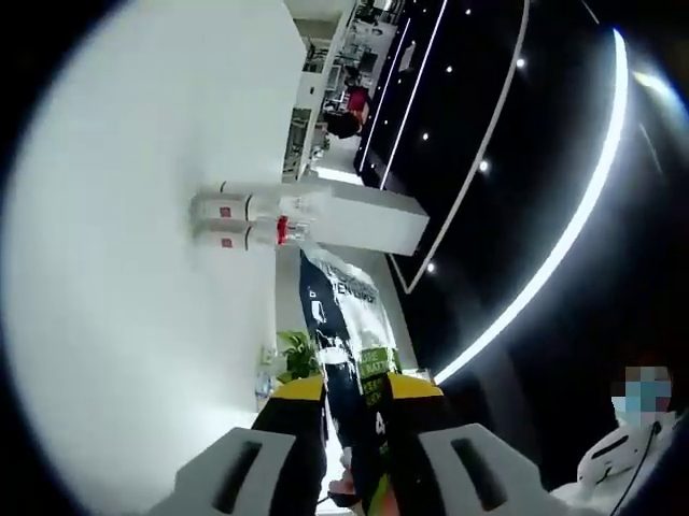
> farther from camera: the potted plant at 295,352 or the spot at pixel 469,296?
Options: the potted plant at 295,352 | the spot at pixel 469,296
the spot at pixel 469,296
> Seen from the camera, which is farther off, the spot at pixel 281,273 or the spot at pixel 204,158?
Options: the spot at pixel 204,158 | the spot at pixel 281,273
the spot at pixel 281,273
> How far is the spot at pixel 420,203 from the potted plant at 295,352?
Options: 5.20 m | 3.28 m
3.28 m
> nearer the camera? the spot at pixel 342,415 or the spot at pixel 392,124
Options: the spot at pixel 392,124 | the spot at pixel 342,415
the spot at pixel 342,415
